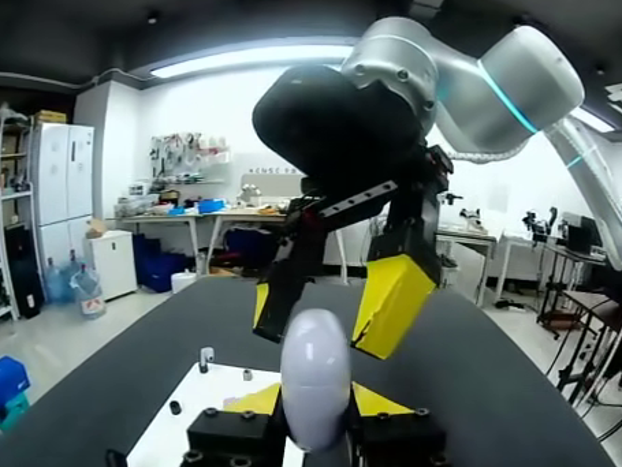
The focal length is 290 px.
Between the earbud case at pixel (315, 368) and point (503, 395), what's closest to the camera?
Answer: earbud case at pixel (315, 368)
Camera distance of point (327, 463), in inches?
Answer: 7.7
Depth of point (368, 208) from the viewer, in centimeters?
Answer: 18.9
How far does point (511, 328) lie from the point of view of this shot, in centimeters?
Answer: 198.9
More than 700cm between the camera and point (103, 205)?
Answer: no
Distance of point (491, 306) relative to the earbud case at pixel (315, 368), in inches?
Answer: 121.9
